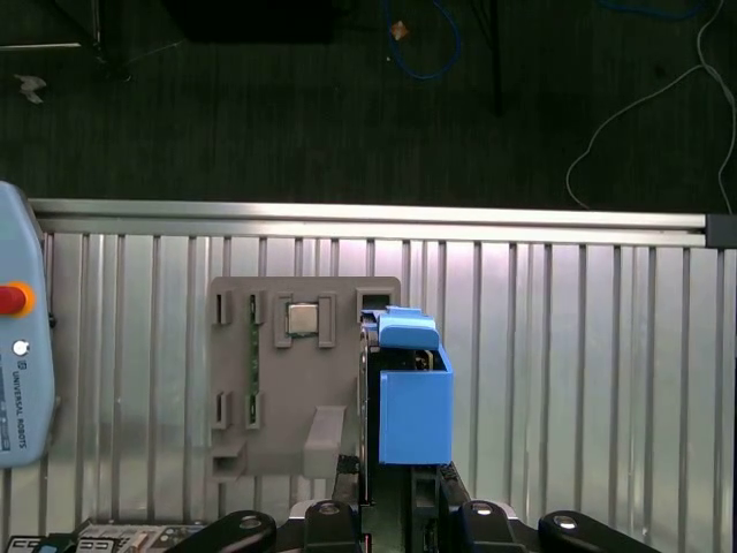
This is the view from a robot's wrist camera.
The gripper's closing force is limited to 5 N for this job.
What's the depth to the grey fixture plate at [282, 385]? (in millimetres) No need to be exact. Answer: roughly 494 mm
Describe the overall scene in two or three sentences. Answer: A gripper reaches over a ribbed metal table, with a bright blue part at its fingers. A grey fixture holding a small square metallic piece and a thin green board sits on the table, and a light blue Universal Robots pendant with a red button is at the left. Beyond the table edge is a dark floor with some loose cables.
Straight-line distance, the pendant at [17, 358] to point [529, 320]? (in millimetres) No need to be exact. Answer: roughly 541 mm
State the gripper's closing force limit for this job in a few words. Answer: 5 N
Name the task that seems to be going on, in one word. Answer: Assembly
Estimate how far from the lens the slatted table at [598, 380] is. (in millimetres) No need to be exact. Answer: roughly 508 mm
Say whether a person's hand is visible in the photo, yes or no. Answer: No.
